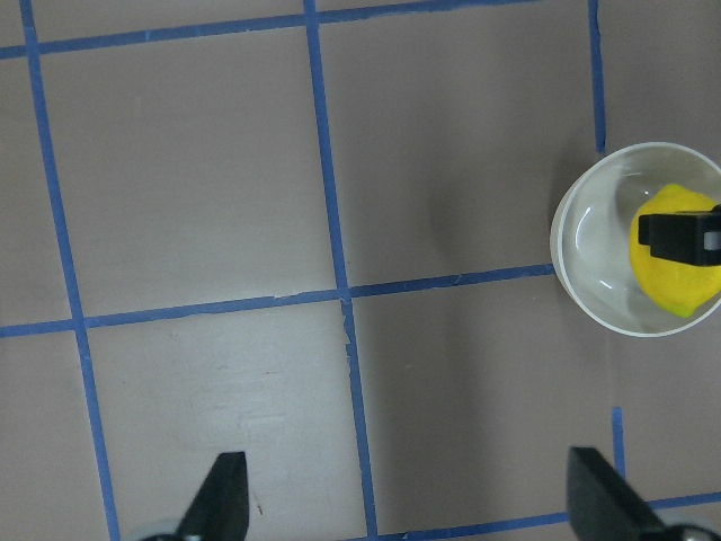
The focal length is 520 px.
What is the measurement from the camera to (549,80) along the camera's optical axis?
1.494 ft

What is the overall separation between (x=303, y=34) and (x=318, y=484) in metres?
0.403

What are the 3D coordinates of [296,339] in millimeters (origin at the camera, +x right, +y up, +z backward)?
(-60, -61, -473)

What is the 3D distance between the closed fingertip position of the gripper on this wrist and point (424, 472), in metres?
0.356

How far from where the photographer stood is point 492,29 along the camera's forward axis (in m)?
0.450

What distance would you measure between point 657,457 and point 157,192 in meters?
0.522

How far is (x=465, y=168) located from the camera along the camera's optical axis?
46.1 centimetres

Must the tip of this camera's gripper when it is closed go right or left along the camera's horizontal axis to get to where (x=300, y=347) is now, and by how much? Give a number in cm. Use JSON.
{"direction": "left", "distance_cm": 7.0}

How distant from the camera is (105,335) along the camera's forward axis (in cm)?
46.8

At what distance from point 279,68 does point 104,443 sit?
373 mm

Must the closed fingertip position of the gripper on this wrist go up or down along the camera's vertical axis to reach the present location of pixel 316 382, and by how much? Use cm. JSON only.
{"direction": "down", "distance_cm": 4.3}

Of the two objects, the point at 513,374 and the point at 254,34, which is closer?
the point at 254,34

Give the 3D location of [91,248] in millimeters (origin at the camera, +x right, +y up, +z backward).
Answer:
(-239, 21, -460)

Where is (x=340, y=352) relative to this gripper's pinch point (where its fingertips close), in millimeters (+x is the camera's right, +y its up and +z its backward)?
(-33, -15, -315)

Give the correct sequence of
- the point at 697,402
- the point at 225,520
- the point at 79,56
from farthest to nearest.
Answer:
the point at 697,402 > the point at 79,56 > the point at 225,520

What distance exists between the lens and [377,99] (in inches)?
17.86

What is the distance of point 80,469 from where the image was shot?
48.0cm

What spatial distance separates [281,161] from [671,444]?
449 millimetres

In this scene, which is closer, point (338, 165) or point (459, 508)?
point (338, 165)

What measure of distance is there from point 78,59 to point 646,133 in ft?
1.632

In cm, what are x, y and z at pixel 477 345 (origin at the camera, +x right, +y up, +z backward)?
(10.4, -6.7, -47.8)

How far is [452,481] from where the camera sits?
49.1cm

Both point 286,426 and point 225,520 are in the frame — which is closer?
point 225,520

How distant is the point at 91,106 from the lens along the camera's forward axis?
1.469 ft

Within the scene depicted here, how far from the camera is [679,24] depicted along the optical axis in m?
0.453

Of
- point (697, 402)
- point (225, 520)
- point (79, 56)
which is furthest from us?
point (697, 402)

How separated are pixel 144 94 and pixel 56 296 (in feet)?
0.639
